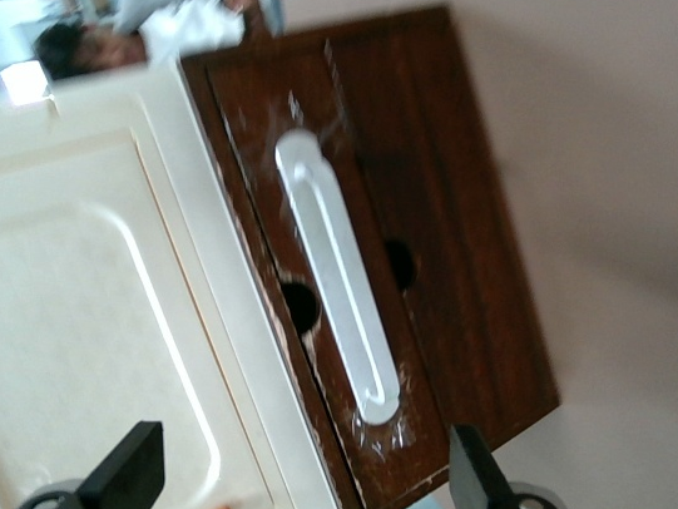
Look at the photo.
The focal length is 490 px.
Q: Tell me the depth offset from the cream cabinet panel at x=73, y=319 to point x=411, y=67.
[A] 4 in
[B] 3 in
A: B
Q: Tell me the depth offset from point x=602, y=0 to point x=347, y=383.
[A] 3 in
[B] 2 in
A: A
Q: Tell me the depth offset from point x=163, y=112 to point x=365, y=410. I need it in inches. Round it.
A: 2 in
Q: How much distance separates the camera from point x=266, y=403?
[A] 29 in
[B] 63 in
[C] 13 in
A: C
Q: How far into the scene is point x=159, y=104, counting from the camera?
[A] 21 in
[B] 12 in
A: B
